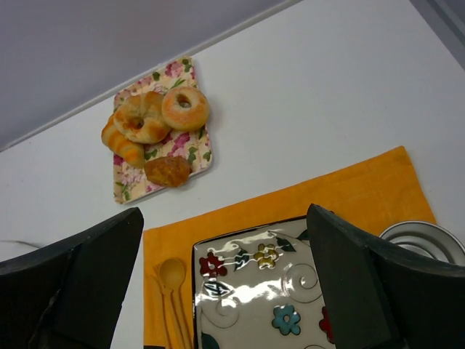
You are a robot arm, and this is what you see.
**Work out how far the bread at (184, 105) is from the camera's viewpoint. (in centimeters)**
54.2 cm

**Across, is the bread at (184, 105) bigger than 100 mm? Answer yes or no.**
No

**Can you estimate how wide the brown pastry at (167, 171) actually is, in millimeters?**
51 mm

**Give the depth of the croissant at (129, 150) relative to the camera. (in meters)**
0.539 m

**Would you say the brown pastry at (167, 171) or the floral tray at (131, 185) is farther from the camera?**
The floral tray

